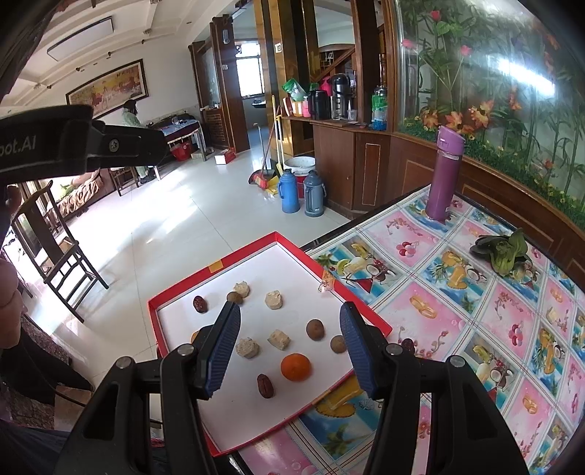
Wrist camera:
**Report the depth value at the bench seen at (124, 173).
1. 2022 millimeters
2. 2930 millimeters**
2

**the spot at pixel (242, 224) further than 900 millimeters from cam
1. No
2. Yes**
2

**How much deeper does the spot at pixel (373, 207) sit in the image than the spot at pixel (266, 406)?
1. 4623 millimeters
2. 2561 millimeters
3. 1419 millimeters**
3

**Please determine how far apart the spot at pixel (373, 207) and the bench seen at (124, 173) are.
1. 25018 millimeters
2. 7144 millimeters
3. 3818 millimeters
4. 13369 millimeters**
3

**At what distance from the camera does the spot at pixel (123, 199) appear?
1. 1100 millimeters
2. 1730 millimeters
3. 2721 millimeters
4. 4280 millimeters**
3

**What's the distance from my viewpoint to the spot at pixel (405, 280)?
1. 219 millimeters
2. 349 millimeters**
2

